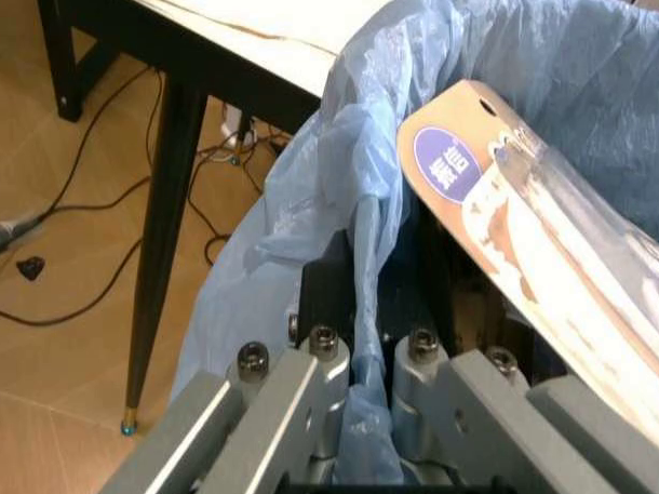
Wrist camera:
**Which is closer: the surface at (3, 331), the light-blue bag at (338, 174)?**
It looks like the light-blue bag at (338, 174) is nearer.

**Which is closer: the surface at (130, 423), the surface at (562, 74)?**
It looks like the surface at (562, 74) is nearer.

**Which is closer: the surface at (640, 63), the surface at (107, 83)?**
It looks like the surface at (640, 63) is nearer.

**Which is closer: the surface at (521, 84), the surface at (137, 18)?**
It looks like the surface at (521, 84) is nearer.

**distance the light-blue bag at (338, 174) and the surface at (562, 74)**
The distance is about 11.7 centimetres.

